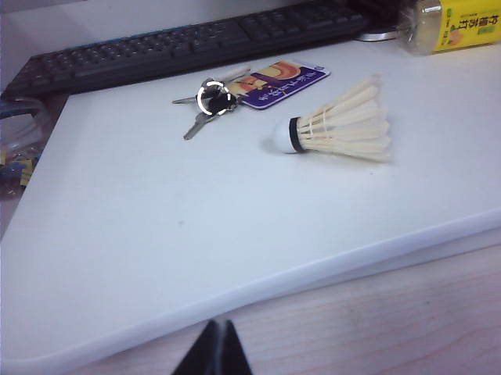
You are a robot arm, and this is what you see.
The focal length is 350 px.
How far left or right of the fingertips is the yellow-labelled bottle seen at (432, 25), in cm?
right by 19.2
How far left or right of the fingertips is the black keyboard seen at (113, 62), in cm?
left by 16.2
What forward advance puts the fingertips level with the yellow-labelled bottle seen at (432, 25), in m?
0.353
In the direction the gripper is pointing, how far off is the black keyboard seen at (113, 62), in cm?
37.2
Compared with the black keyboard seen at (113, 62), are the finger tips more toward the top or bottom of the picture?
bottom
